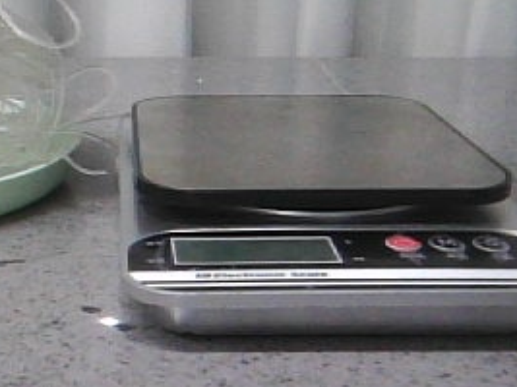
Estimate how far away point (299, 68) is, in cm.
76.8
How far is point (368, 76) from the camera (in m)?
0.815
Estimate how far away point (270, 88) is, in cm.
83.3
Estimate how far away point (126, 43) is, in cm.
77.0
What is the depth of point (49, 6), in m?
0.803
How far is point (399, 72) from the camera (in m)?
0.822
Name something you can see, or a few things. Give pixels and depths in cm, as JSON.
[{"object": "black silver kitchen scale", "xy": [301, 211], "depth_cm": 34.0}]
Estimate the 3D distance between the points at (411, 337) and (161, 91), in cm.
51.2
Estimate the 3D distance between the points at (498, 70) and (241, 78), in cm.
21.4
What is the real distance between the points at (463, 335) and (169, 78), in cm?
51.0
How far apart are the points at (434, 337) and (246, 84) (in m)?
0.586
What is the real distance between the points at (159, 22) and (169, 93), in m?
0.056
